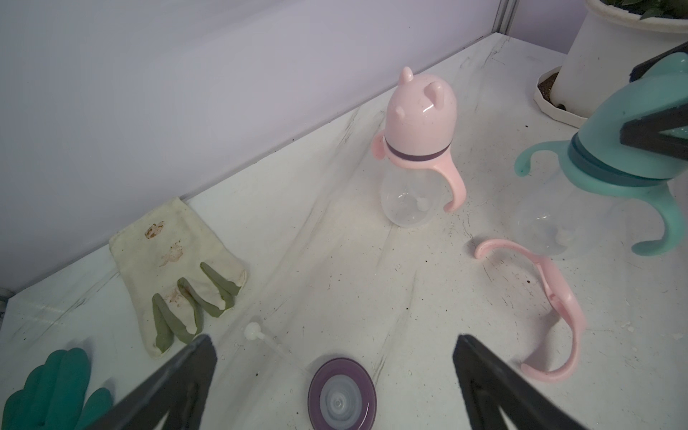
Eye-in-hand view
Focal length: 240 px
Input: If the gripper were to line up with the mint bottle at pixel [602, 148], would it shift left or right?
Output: Right
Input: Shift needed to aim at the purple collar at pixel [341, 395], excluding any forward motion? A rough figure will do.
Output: Right: 3 millimeters, down: 160 millimeters
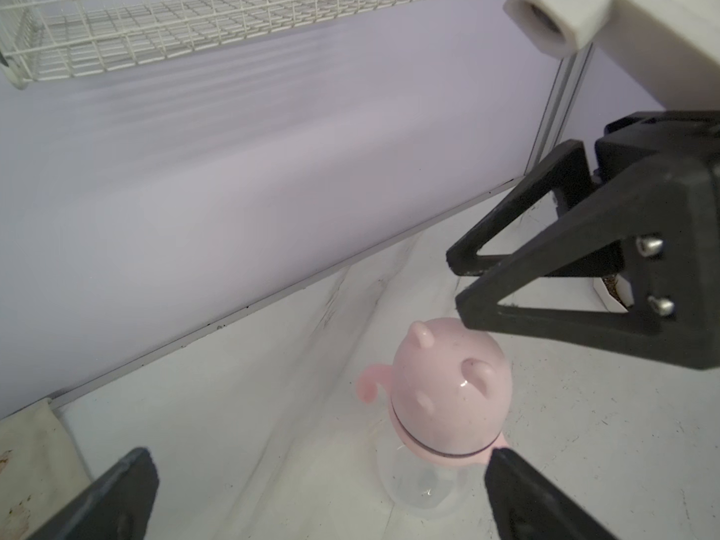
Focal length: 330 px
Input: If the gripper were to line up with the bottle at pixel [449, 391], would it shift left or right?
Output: Right
